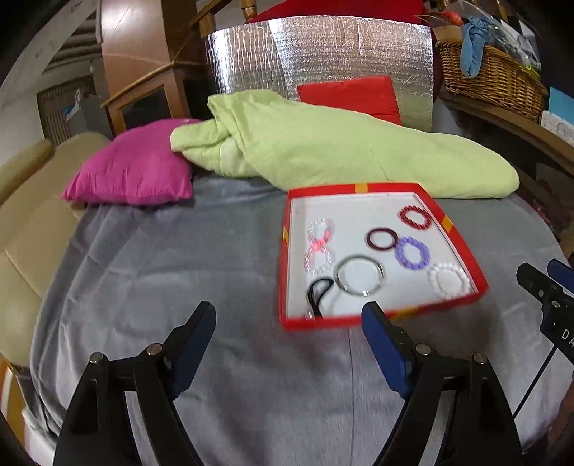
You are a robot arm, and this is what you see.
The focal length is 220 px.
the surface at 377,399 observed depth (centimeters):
16
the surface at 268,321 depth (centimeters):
25
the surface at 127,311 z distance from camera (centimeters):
28
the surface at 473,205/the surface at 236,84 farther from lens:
surface at 236,84
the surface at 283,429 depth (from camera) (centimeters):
15
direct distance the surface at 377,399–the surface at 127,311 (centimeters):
37
